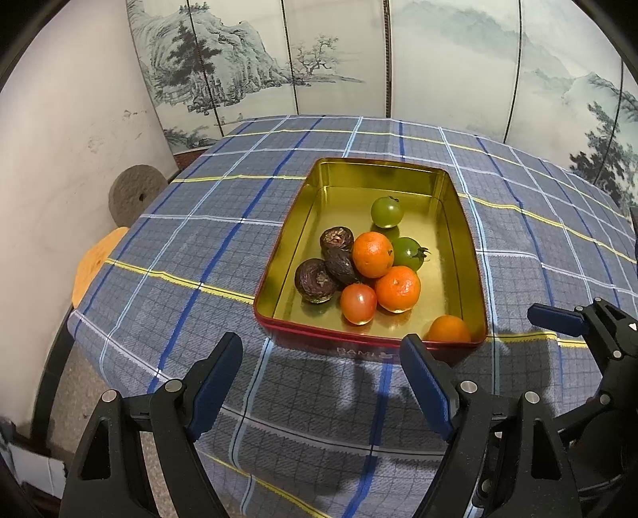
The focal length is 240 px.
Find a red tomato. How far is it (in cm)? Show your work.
Location: (358, 304)
Opposite edges: (358, 283), (358, 325)
Size in the image = 325 - 283 = 42 px
Actual size ~ 3.4 cm
Distance from the camera = focal length * actual size / size in the image = 240 * 3.4 / 42 = 19.4 cm
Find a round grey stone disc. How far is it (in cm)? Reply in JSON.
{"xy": [136, 193], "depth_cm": 115.7}
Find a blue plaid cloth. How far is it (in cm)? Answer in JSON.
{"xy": [199, 259], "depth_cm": 27.6}
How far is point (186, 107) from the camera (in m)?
1.074
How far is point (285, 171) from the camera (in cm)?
38.1
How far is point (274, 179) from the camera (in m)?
0.370
